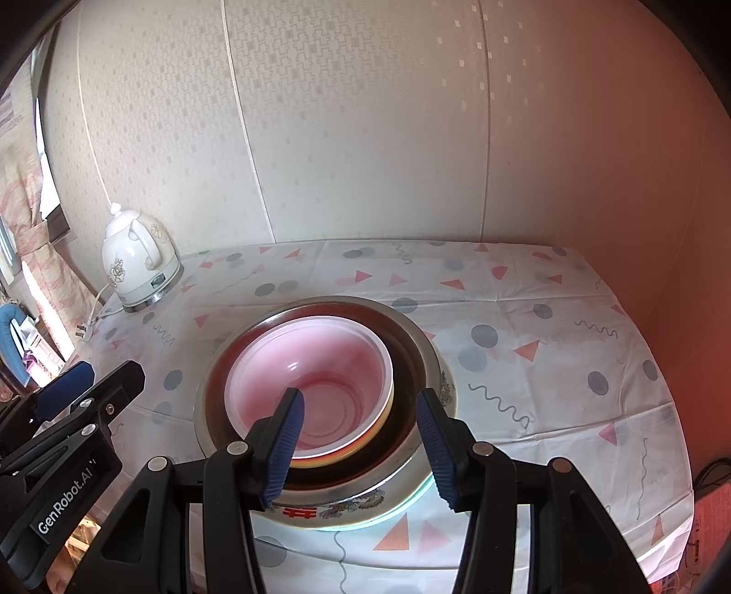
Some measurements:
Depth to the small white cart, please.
I don't see a small white cart.

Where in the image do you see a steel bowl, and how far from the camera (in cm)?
(424, 347), 19.4 cm

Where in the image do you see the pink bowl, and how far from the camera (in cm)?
(315, 379), 23.0 cm

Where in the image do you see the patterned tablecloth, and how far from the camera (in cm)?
(525, 320), 29.6 cm

